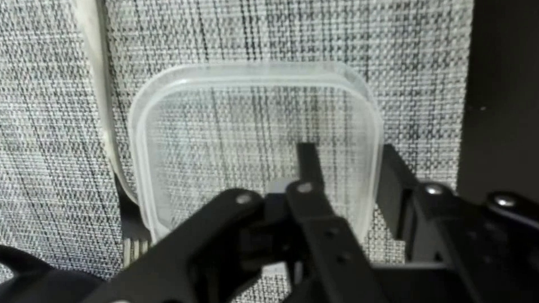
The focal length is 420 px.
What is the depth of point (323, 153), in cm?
18.3
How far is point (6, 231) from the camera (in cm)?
26.0
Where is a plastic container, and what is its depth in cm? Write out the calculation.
Location: (223, 116)
Opposite edges: (132, 152), (380, 150)
Span in pixels = √((380 − 132)² + (152 − 150)²) = 248 px
Physical span ≈ 11.8 cm
Distance = focal length × physical span / span in pixels = 420 × 11.8 / 248 = 20.0 cm
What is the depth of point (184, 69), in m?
0.182
